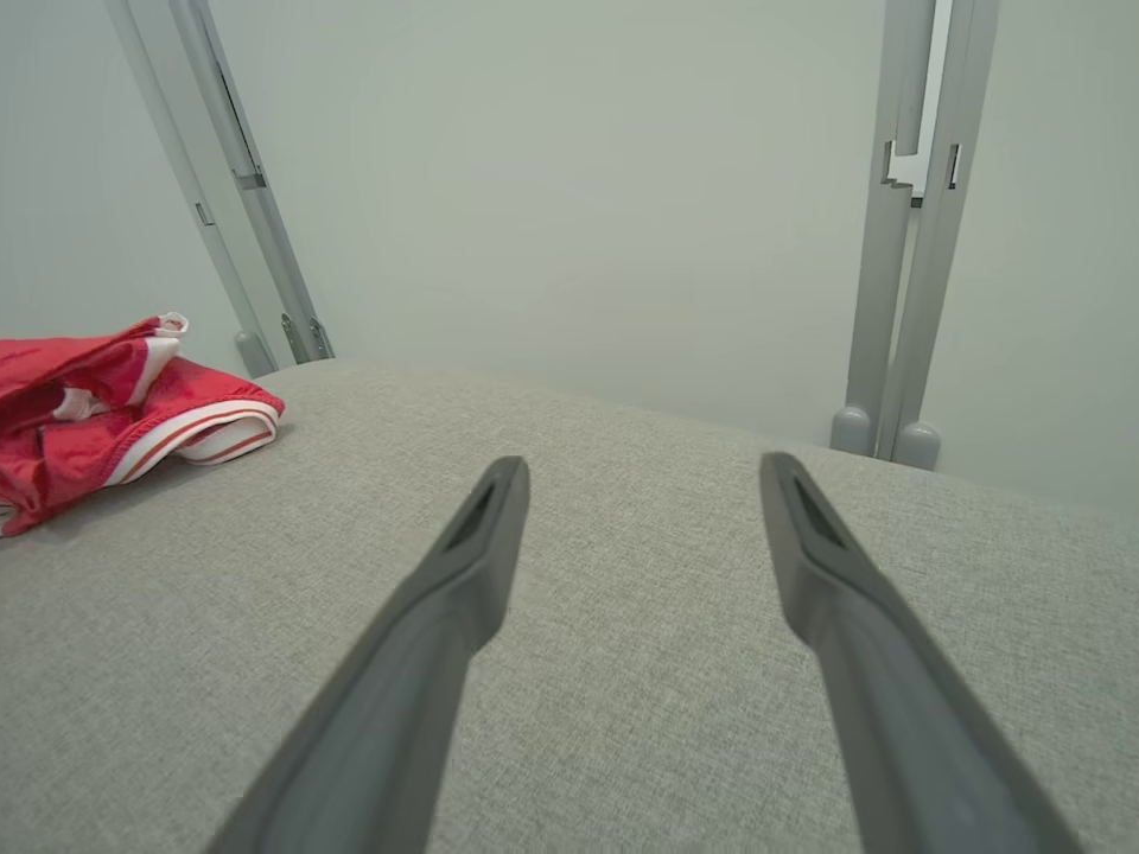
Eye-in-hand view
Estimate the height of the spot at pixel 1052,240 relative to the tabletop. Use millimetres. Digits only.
73
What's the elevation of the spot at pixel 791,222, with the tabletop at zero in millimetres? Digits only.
77
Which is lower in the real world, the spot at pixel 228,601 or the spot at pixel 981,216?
spot at pixel 228,601
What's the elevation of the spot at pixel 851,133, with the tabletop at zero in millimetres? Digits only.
155
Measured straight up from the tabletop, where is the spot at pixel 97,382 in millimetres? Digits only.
64
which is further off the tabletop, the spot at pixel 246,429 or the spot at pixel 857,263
spot at pixel 857,263
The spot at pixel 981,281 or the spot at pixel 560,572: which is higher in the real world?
spot at pixel 981,281
